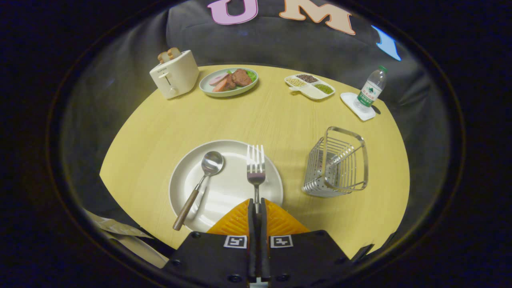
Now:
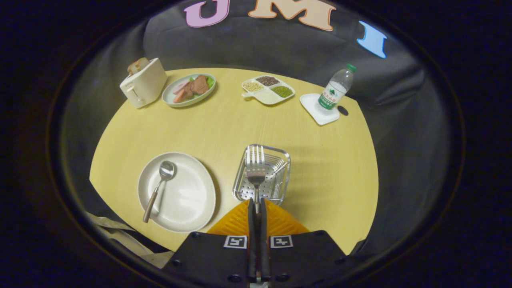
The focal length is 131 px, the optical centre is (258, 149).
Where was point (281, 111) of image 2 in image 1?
[327, 106]
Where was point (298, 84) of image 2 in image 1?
[334, 83]
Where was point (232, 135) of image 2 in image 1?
[286, 126]
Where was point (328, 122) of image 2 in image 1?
[368, 119]
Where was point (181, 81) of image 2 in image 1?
[218, 74]
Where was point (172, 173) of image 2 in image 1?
[220, 165]
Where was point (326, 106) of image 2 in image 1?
[365, 103]
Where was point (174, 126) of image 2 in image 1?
[216, 116]
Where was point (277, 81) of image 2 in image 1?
[316, 79]
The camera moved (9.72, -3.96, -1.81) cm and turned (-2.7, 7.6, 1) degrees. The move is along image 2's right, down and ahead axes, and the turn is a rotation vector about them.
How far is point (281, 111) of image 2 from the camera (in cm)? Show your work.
In image 1: (327, 106)
Lens distortion: too large to triangulate
Depth by eye ~ 39.0 cm
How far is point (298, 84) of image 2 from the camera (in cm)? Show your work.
In image 1: (334, 83)
Lens distortion: too large to triangulate
Depth by eye ~ 47.9 cm
